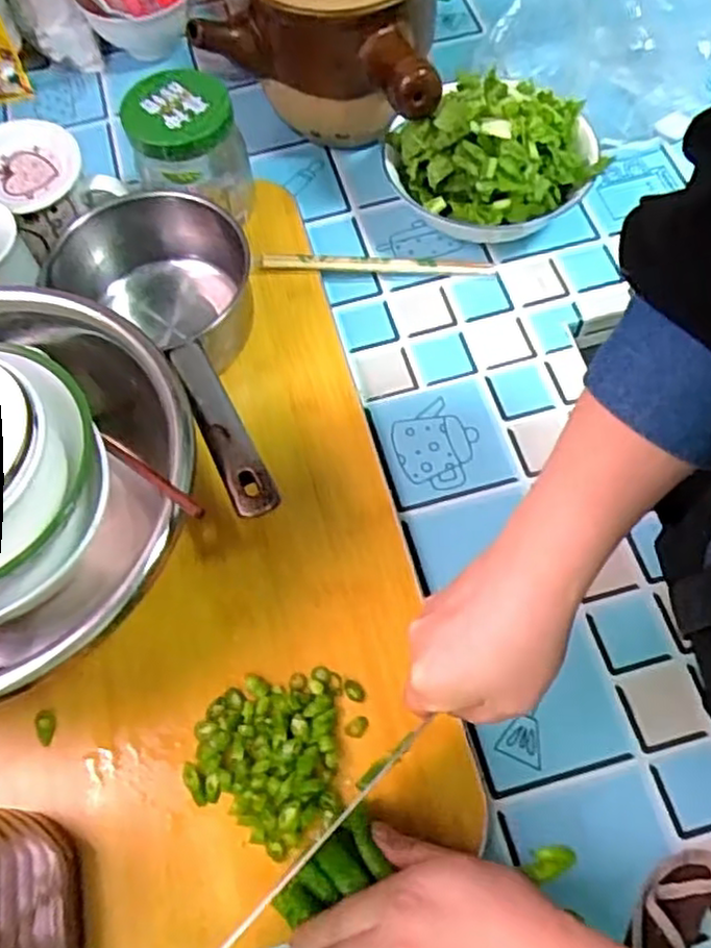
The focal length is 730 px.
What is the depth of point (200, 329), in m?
0.478
